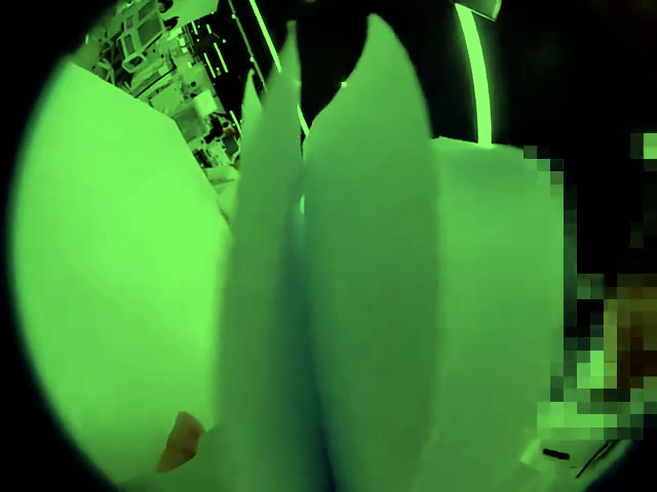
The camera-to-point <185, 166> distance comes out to 17.0 inches.
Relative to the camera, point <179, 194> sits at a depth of 10.9 inches.
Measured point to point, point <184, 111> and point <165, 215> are 116.2 inches apart.
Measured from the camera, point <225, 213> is 26.5 inches away.
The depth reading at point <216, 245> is 13.3 inches.
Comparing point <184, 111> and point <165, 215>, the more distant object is point <184, 111>.
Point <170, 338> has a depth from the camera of 3.4 inches.
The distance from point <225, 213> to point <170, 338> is 27.2 inches.
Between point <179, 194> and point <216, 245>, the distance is 4.6 inches.
